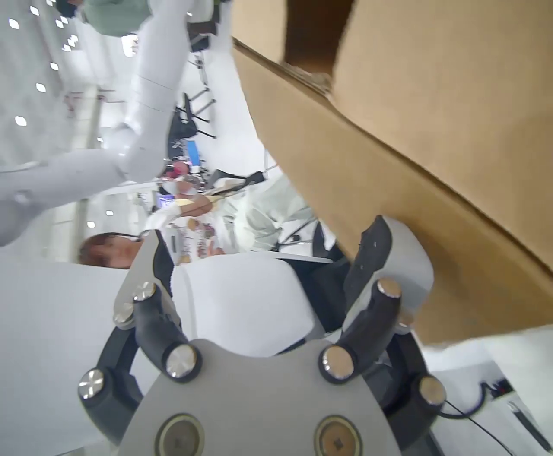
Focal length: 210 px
### How much distance separates the camera from the point at 172,99 (m)?
I'd estimate 0.376 metres.

### How far away does the point at 52,138 sit from the point where this was shot (m)?
Its depth is about 4.320 metres.

### How much deeper does the point at 112,113 sit in the image than the point at 201,252 (m)?
The gap is 3.994 metres.

### Is the point at 474,403 further away from the camera than the point at 62,382? True or false?
true

